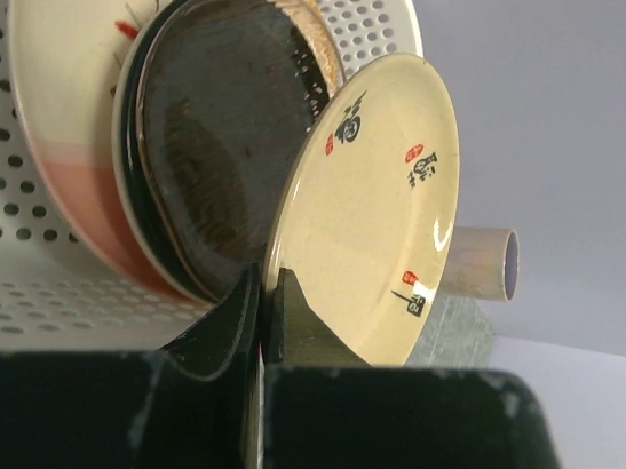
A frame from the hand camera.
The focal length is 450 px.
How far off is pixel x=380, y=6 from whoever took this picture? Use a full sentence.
Pixel x=380, y=6 lies at roughly 33 cm from the camera.

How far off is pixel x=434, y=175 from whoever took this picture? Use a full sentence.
Pixel x=434, y=175 lies at roughly 23 cm from the camera.

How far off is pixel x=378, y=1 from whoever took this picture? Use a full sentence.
Pixel x=378, y=1 lies at roughly 32 cm from the camera.

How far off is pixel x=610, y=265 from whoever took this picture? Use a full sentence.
Pixel x=610, y=265 lies at roughly 60 cm from the camera.

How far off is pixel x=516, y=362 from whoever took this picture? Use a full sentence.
Pixel x=516, y=362 lies at roughly 98 cm from the camera.

